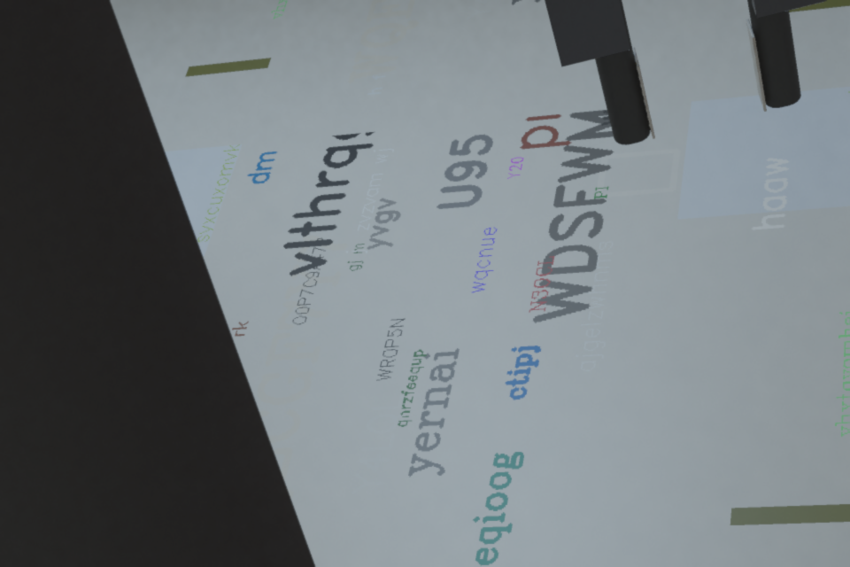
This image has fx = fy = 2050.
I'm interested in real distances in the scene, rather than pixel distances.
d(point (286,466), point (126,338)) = 67 centimetres.
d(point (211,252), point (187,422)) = 77 centimetres.
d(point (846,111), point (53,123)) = 78 centimetres.
